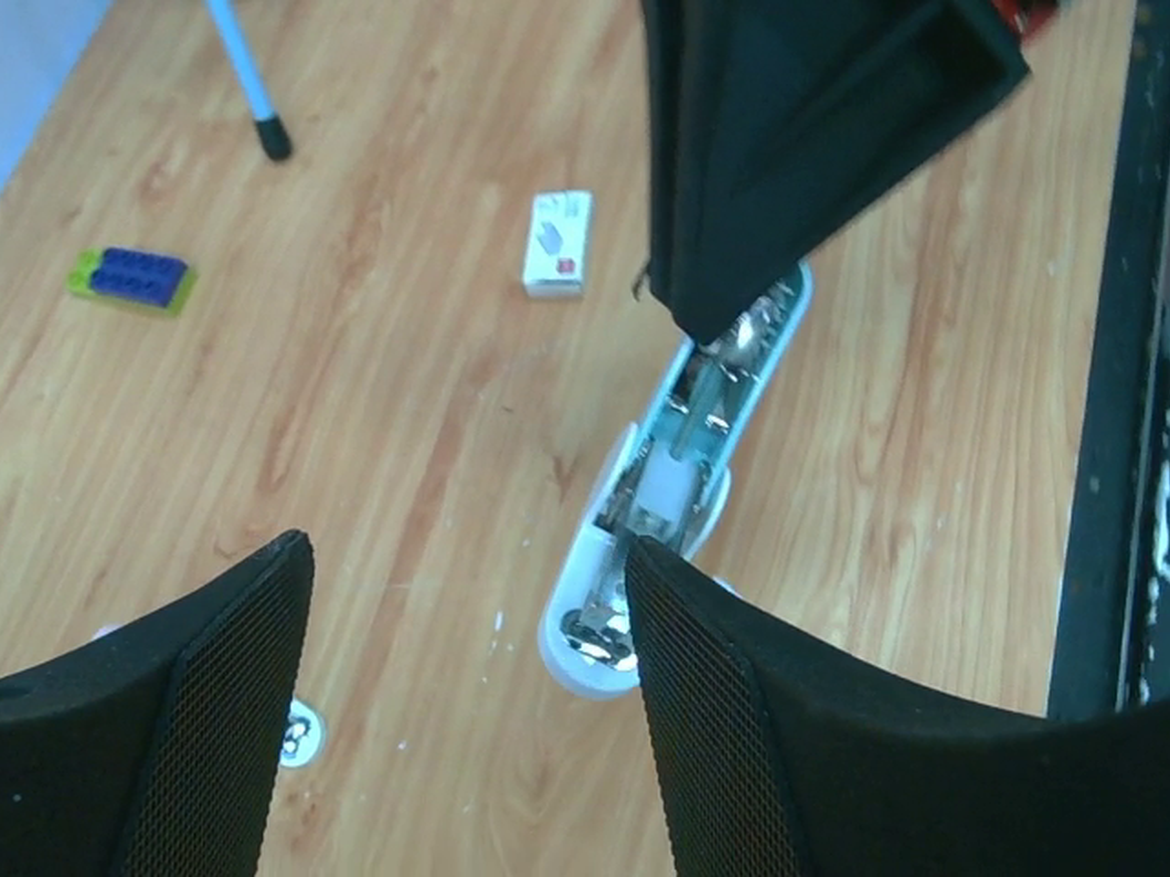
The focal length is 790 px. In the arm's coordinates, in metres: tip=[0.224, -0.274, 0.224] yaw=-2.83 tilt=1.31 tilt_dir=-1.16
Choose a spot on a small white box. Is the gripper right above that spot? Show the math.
Small white box: pixel (562, 209)
Spot straight below the gripper: (642, 687)
Error right in the picture ≈ -0.023 m
Error up in the picture ≈ 0.241 m
Picture right, in the arm's axes = (cos(yaw), sin(yaw)) = (cos(-2.83), sin(-2.83)) = (-0.952, -0.307)
Picture up, in the arm's axes = (-sin(yaw), cos(yaw)) = (0.307, -0.952)
Move = error right * picture right + error up * picture up = -0.023 * (-0.952, -0.307) + 0.241 * (0.307, -0.952) = (0.096, -0.222) m
Target = tip + move = (0.224, -0.274) + (0.096, -0.222) = (0.320, -0.496) m
Distance to move = sqrt(0.096^2 + (-0.222)^2) = 0.242 m
Lined up (within 0.02 m)? 0.242 >= 0.02, so no
